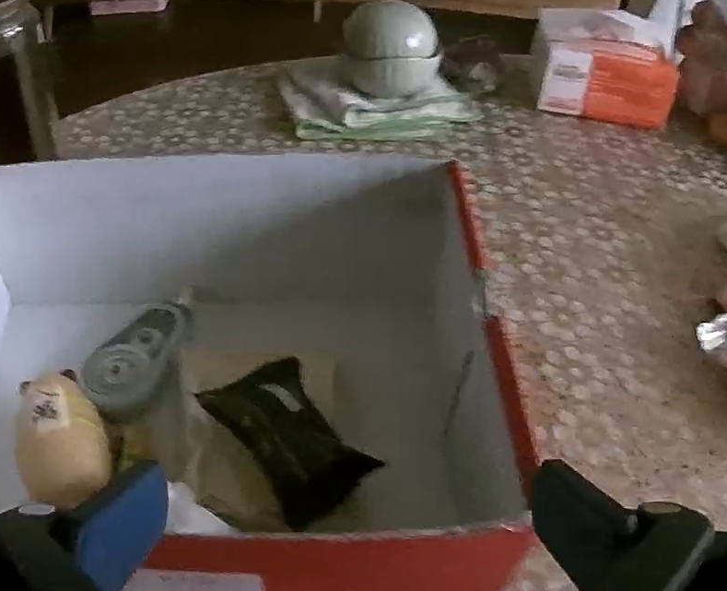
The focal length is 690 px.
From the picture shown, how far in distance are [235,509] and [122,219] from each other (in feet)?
0.59

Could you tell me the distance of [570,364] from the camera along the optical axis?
0.41 m

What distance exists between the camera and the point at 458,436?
1.111 ft

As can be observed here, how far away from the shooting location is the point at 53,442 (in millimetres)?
295

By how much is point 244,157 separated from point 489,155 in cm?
27.4

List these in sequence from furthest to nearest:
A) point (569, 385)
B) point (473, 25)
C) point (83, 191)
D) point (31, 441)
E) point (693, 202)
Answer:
1. point (473, 25)
2. point (693, 202)
3. point (569, 385)
4. point (83, 191)
5. point (31, 441)

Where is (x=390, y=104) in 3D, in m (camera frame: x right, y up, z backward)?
(0.024, 0.168, -0.594)

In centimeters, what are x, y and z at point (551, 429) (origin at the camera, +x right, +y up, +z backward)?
(10.6, -7.5, -37.5)

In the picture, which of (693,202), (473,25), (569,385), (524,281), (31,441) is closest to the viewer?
(31,441)

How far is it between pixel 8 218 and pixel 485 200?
34.1 centimetres

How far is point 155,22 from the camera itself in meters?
1.88

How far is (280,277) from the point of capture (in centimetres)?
41.5

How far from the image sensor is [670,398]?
15.54 inches

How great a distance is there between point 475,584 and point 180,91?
529 millimetres

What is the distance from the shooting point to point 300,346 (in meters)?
0.41

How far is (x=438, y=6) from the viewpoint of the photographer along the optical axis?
66.61 inches

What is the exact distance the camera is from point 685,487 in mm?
349

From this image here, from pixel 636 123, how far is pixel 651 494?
40.4 centimetres

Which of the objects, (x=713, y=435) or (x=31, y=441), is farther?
(x=713, y=435)

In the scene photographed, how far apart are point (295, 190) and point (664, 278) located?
0.920 feet

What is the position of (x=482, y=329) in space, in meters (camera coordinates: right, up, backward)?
(0.051, -0.015, -0.295)

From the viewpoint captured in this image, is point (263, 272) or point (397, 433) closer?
point (397, 433)

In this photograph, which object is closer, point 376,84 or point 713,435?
point 713,435
